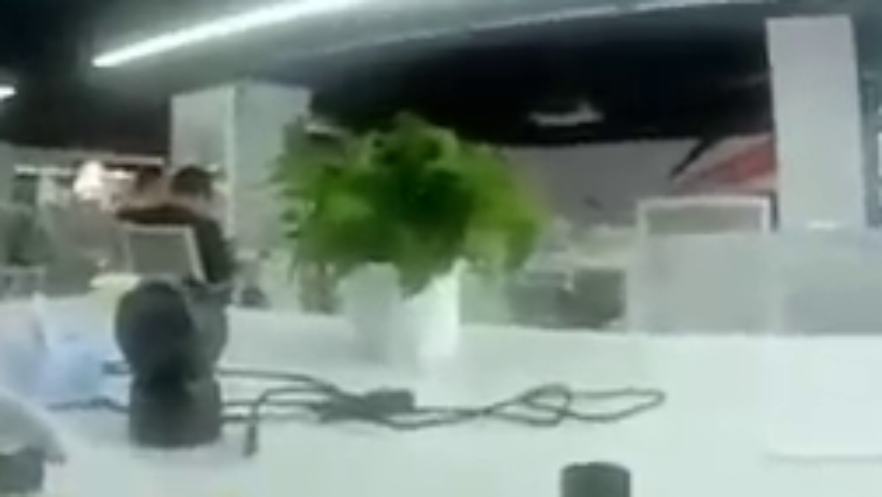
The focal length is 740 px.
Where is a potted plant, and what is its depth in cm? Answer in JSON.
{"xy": [404, 204], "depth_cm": 88.5}
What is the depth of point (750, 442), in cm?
53.1
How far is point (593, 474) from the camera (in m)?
0.266
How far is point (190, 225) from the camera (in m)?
3.357
